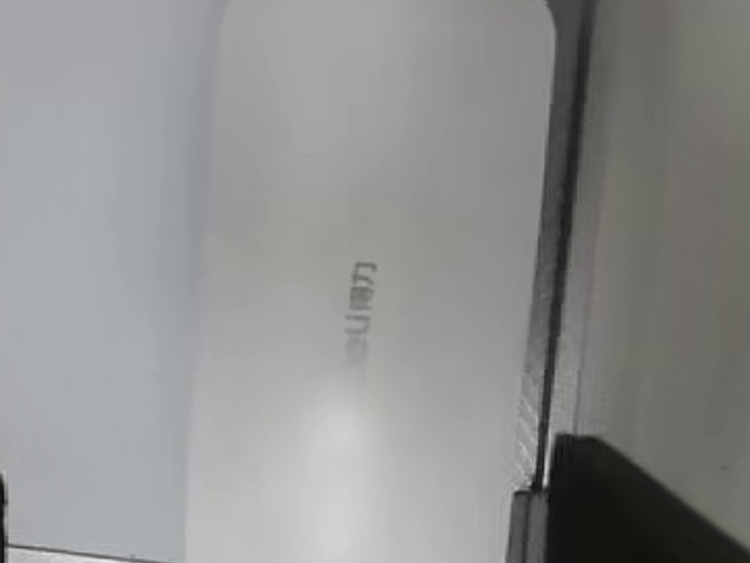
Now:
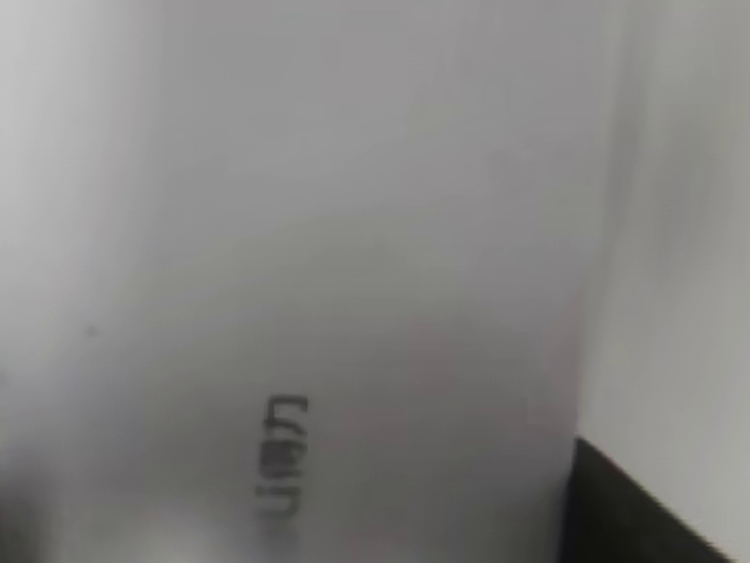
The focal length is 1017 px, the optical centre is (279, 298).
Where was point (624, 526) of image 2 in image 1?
on the gripper
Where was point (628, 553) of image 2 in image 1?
on the gripper
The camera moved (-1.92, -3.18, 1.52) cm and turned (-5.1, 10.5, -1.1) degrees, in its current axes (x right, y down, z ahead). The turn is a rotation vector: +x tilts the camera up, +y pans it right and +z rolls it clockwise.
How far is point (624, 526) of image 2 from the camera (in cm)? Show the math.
In image 1: it moves with the camera, so can't triangulate
Depth by eye ≈ 9.7 cm
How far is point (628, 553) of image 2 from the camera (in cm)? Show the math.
In image 1: it moves with the camera, so can't triangulate
Depth by eye ≈ 9.2 cm
